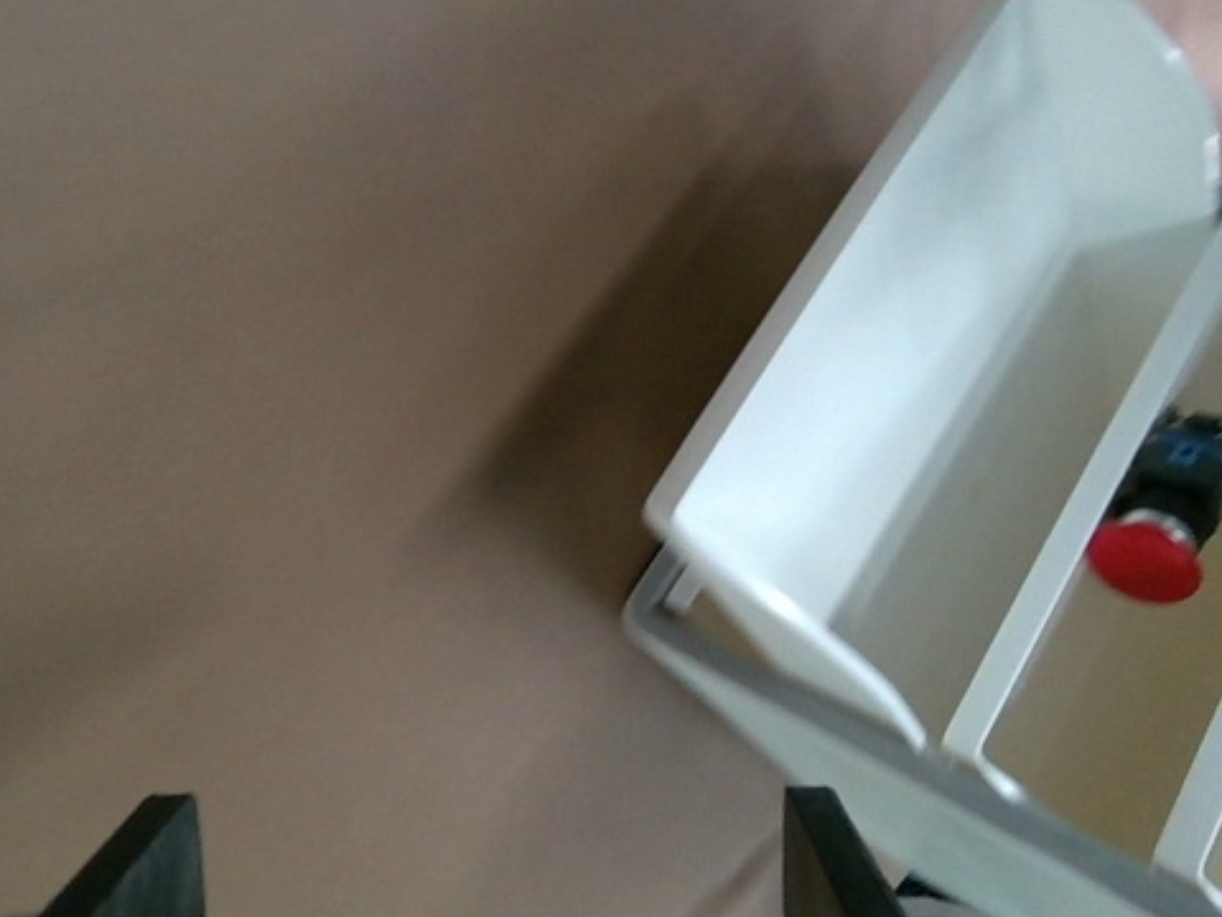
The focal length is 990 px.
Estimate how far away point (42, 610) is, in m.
0.26
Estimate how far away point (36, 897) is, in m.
0.28
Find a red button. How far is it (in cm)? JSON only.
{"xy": [1139, 556], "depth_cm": 34.9}
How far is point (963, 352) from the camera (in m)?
0.40
